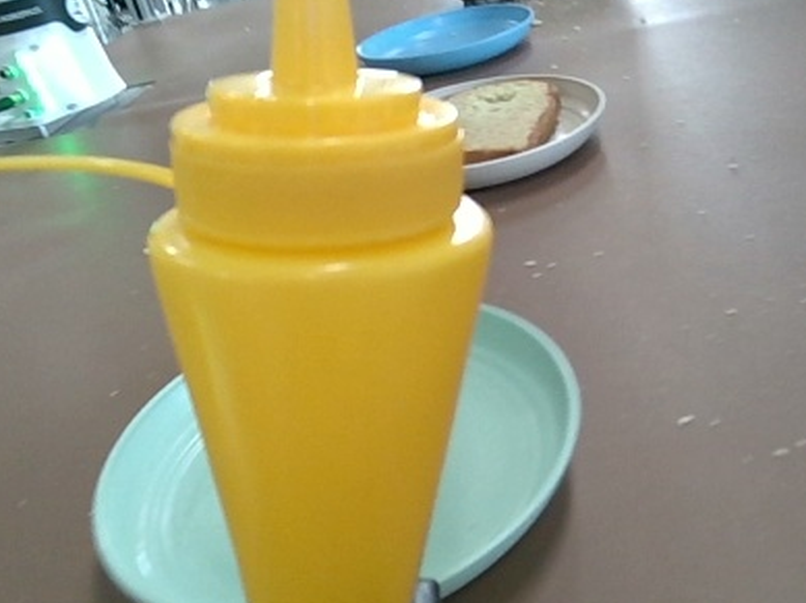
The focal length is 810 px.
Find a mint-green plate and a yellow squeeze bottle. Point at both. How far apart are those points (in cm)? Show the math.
Mint-green plate: at (160, 529), depth ≈ 32.2 cm
Yellow squeeze bottle: at (320, 251), depth ≈ 9.0 cm
Offset across the image ≈ 12.6 cm
Depth offset = 32.2 − 9.0 = 23.2 cm
Straight-line distance = √(offset across the image² + depth offset²) = √(12.6² + 23.2²) = 26.4 cm
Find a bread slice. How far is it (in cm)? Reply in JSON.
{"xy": [510, 117], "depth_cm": 61.1}
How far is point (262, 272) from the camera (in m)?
0.089
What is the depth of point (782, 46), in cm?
69.4
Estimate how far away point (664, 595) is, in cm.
26.1
